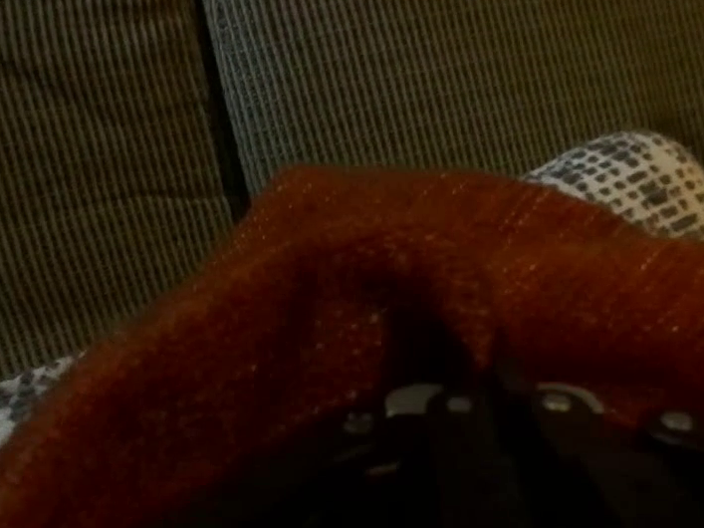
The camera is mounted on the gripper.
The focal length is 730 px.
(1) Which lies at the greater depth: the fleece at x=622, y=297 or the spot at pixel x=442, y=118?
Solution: The spot at pixel x=442, y=118.
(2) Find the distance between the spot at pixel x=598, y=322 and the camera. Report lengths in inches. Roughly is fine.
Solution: 9in.
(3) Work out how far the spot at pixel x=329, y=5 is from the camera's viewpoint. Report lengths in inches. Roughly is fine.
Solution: 16in.
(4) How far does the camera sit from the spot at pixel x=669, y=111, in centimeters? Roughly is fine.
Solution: 45cm.
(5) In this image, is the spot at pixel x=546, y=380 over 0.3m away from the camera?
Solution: No.
